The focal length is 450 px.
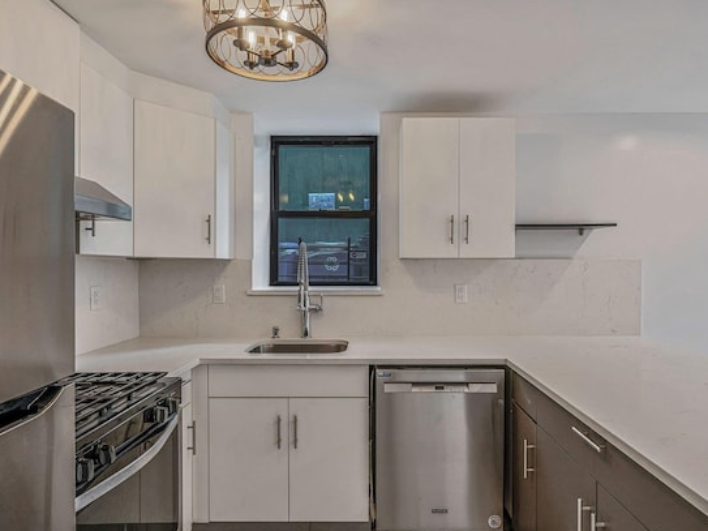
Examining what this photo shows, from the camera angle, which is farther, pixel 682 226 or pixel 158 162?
pixel 682 226

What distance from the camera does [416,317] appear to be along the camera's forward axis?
2.79m

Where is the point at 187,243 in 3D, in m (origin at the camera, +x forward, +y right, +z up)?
(2.41, -0.88, 0.12)

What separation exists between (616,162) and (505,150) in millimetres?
875

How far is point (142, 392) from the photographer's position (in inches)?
62.1

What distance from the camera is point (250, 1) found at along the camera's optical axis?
1.68 metres

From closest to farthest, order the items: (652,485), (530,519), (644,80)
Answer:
(652,485)
(530,519)
(644,80)

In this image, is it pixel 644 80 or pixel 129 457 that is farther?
pixel 644 80

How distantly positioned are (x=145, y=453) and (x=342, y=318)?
149cm

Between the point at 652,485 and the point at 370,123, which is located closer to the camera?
the point at 652,485

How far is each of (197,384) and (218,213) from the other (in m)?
0.93

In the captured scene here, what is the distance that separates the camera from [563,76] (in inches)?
89.1

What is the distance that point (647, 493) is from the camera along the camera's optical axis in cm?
98

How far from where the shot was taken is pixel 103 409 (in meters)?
1.33

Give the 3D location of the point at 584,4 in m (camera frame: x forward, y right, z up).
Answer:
(1.65, 0.85, 0.96)

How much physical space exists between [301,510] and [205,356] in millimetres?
861

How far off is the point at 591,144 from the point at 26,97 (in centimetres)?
294

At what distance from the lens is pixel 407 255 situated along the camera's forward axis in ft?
8.38

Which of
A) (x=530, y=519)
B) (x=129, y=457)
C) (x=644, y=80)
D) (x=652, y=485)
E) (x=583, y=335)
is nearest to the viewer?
(x=652, y=485)

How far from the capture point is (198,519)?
7.05 ft

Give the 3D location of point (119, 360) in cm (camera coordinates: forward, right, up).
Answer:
(212, -108, -44)

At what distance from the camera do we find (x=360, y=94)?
8.24 ft

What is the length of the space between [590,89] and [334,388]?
2.09 m
